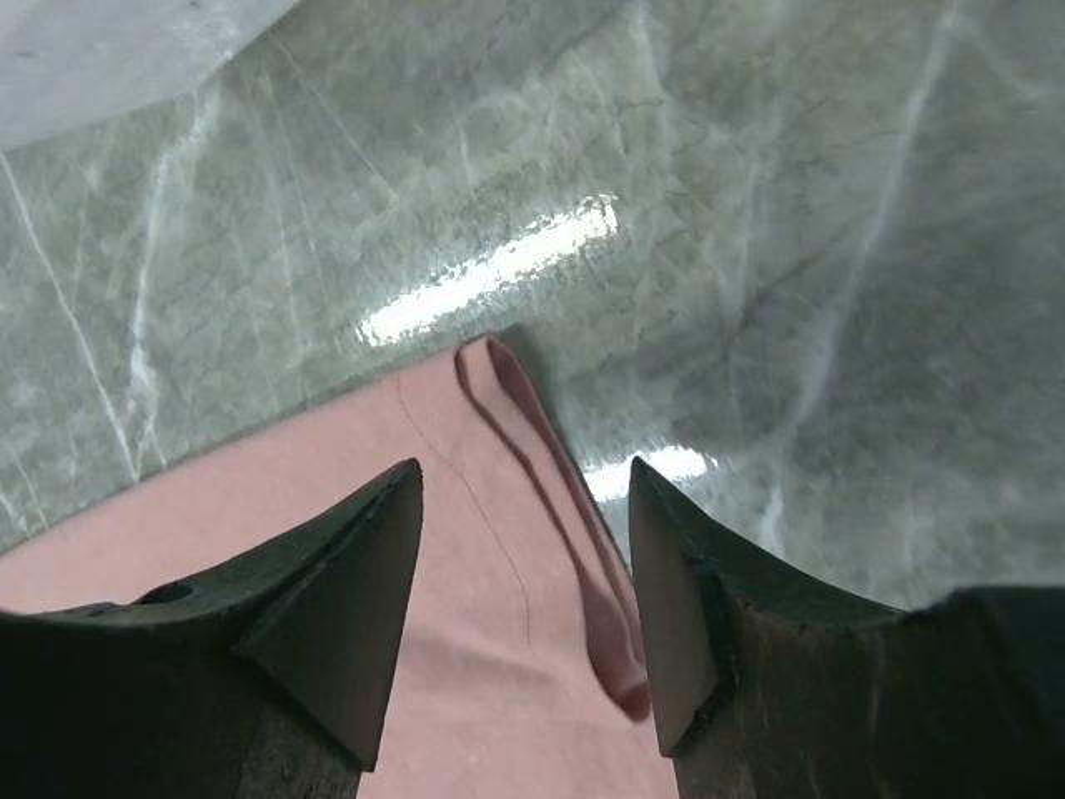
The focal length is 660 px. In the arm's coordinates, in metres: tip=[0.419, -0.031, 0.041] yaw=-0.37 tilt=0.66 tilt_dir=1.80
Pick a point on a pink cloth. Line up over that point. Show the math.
Pink cloth: pixel (520, 691)
Going straight down, the gripper lands at: (569, 433)
Error right in the image ≈ -0.015 m
Error up in the image ≈ -0.093 m
Image right, in the arm's axes = (cos(yaw), sin(yaw)) = (cos(-0.37), sin(-0.37)) = (0.932, -0.362)
Image up, in the arm's axes = (-sin(yaw), cos(yaw)) = (0.362, 0.932)
Move = error right × image right + error up × image up = -0.015 × (0.932, -0.362) + (-0.093) × (0.362, 0.932) = (-0.048, -0.081) m
Target = tip + move = (0.419, -0.031) + (-0.048, -0.081) = (0.371, -0.112) m
Length of the move = √((-0.048)² + (-0.081)²) = 0.094 m
Lined up to begin with (within 0.02 m)? 0.094 ≥ 0.02, so no
